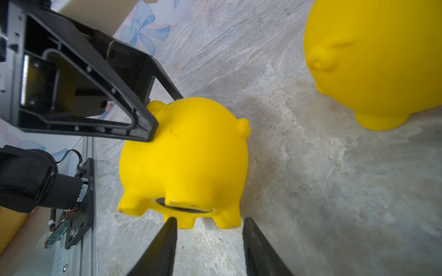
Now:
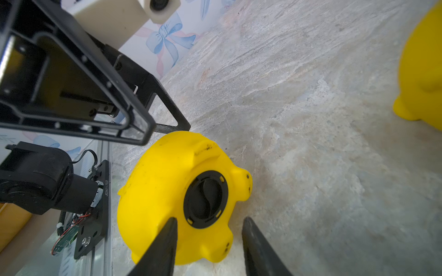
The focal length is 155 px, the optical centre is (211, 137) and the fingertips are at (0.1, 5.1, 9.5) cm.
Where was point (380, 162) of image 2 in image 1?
[302, 133]
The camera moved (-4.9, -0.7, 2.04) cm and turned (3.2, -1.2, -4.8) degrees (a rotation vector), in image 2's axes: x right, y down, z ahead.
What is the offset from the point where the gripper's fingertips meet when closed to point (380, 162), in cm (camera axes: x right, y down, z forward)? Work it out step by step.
Same point in image 1: (302, 133)
Lens distortion: small
Without the rotation = (302, 133) rotated by (-3.2, 1.2, 4.8) degrees = (306, 150)
Disparity in x = 306 - 380 = -74 px
Pixels from centre = 306 - 211 = 95 px
Depth = (focal length * move right - pixels from centre * move ahead) / disparity = (155 * (-4.9) - 95 * 2.04) / (-74) = (-759.5 - 193.8) / (-74) = -953.3 / (-74) = 12.9 cm
Right of the camera ≈ 14.2 cm
Down from the camera ≈ 1.9 cm
From the fingertips = (right, down, depth) - fingertips = (14.2, 1.9, 12.9) - (0.1, 5.1, 9.5) = (14.1, -3.2, 3.4) cm
Between the fingers? no
